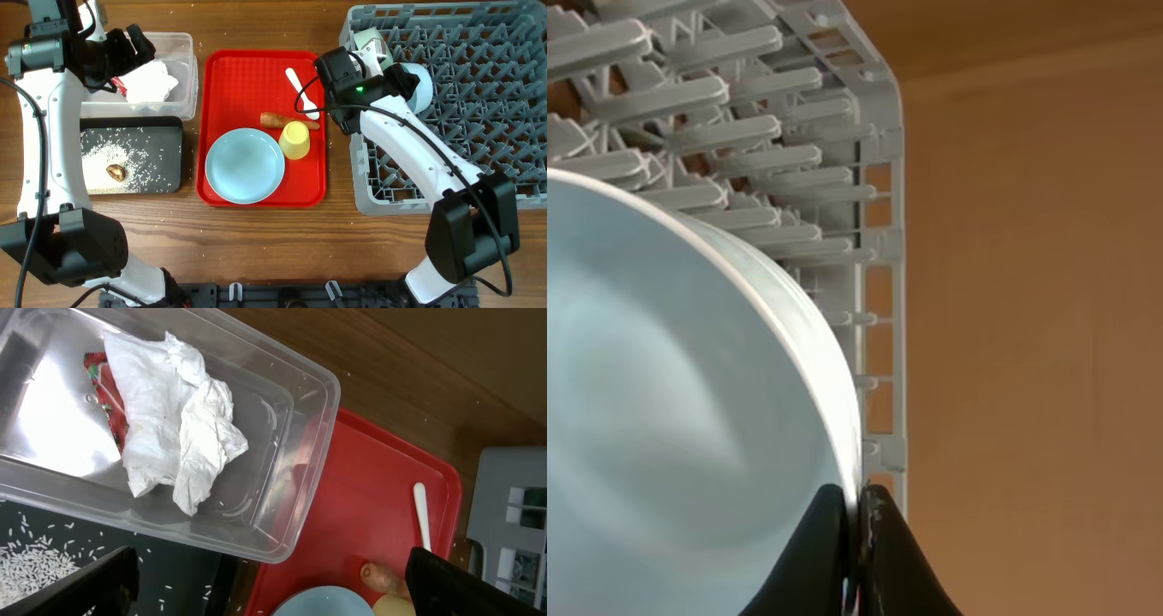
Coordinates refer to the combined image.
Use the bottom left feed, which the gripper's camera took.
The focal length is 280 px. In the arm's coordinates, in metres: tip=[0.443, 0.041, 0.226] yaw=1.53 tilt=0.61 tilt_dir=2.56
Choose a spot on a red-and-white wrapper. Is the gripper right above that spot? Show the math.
Red-and-white wrapper: pixel (107, 389)
Spot straight below the gripper: (203, 502)
Gap right in the picture ≈ -0.097 m
Gap up in the picture ≈ 0.113 m
Picture right, in the arm's axes = (cos(yaw), sin(yaw)) = (cos(1.53), sin(1.53)) = (0.041, 0.999)
Picture up, in the arm's axes = (-sin(yaw), cos(yaw)) = (-0.999, 0.041)
Move = gap right * picture right + gap up * picture up = -0.097 * (0.041, 0.999) + 0.113 * (-0.999, 0.041) = (-0.117, -0.092) m
Target = tip + move = (0.443, 0.041) + (-0.117, -0.092) = (0.326, -0.051) m
Length of the move = sqrt((-0.117)^2 + (-0.092)^2) = 0.149 m
Lined up (within 0.02 m)? 0.149 >= 0.02, so no
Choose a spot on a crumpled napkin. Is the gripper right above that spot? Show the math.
Crumpled napkin: pixel (184, 428)
Spot straight below the gripper: (203, 502)
Gap right in the picture ≈ -0.024 m
Gap up in the picture ≈ 0.079 m
Picture right, in the arm's axes = (cos(yaw), sin(yaw)) = (cos(1.53), sin(1.53)) = (0.041, 0.999)
Picture up, in the arm's axes = (-sin(yaw), cos(yaw)) = (-0.999, 0.041)
Move = gap right * picture right + gap up * picture up = -0.024 * (0.041, 0.999) + 0.079 * (-0.999, 0.041) = (-0.080, -0.021) m
Target = tip + move = (0.443, 0.041) + (-0.080, -0.021) = (0.363, 0.020) m
Length of the move = sqrt((-0.080)^2 + (-0.021)^2) = 0.083 m
Lined up (within 0.02 m)? 0.083 >= 0.02, so no
